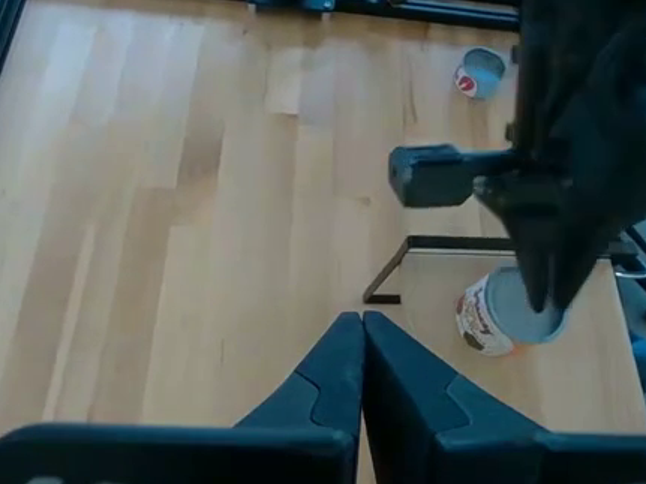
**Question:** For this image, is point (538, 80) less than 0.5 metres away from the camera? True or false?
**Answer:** True.

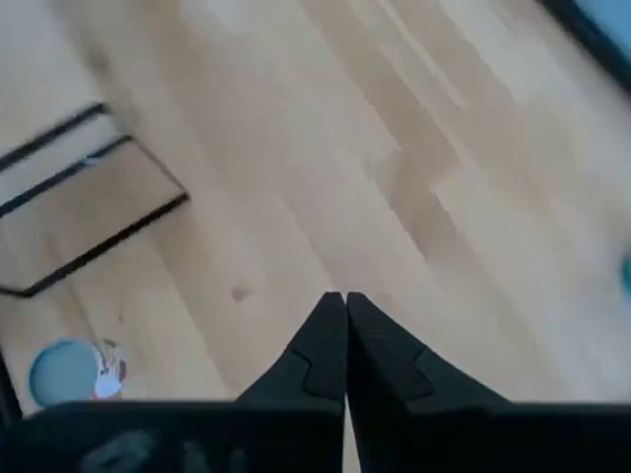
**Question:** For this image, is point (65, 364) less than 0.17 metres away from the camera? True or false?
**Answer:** False.

